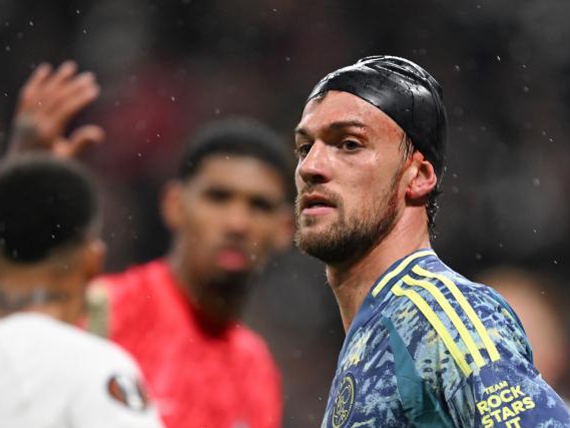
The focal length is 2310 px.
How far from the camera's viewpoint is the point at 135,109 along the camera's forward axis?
23775 mm

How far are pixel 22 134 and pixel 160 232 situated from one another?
11.8 metres

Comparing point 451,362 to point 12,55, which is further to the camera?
point 12,55

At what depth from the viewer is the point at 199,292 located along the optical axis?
13.3 m

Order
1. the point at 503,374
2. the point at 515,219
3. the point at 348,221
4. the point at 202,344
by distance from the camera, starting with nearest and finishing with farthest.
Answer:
the point at 503,374 → the point at 348,221 → the point at 202,344 → the point at 515,219

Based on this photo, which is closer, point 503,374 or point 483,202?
point 503,374

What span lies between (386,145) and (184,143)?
55.0 feet

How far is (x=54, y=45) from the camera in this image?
81.5ft

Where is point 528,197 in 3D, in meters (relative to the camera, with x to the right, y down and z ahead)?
(2.37, -0.16, 22.48)

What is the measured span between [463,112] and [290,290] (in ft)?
8.33

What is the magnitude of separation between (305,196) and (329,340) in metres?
15.9

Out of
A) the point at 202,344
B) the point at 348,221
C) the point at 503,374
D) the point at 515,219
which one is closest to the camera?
the point at 503,374

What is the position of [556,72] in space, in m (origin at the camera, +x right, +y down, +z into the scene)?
(2.78, -1.44, 23.65)

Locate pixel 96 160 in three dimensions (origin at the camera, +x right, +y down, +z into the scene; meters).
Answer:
(-1.93, -0.54, 23.63)

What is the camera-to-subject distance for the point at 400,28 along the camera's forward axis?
78.4 ft

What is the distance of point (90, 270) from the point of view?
8903mm

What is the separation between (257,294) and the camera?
2201 centimetres

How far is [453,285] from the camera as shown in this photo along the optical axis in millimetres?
5517

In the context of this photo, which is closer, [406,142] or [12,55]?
[406,142]

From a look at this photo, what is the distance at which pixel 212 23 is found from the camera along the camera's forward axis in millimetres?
24560

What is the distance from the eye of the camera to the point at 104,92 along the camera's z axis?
950 inches

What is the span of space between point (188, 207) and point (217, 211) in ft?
1.26

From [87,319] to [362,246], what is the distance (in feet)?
22.2
